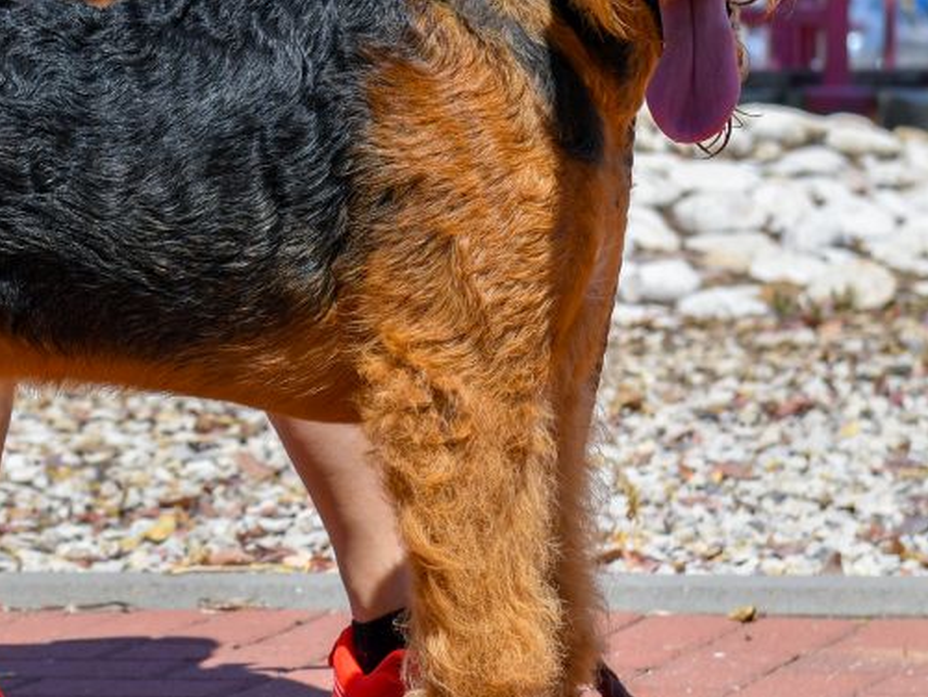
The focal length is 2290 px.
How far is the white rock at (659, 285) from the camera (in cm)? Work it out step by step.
Edge pixels: (621, 278), (701, 283)
Actual size ≈ 28.4 cm
Size in the image = √((701 - 621)² + (283 - 278)²) = 80 px
Depth = focal length × actual size / size in the image = 2290 × 28.4 / 80 = 813.0 cm
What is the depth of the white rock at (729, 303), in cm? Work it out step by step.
Edge pixels: (676, 308), (769, 305)
Actual size ≈ 32.6 cm
Size in the image = √((769 - 676)² + (308 - 305)²) = 93 px
Depth = focal length × actual size / size in the image = 2290 × 32.6 / 93 = 802.7 cm
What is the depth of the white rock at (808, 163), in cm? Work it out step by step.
Edge pixels: (769, 165), (847, 163)
Actual size ≈ 31.4 cm
Size in the image = √((847 - 769)² + (165 - 163)²) = 78 px
Depth = focal length × actual size / size in the image = 2290 × 31.4 / 78 = 921.9 cm
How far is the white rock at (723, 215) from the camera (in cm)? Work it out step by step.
Edge pixels: (670, 215), (763, 210)
Actual size ≈ 35.4 cm
Size in the image = √((763 - 670)² + (215 - 210)²) = 93 px
Depth = focal length × actual size / size in the image = 2290 × 35.4 / 93 = 871.7 cm
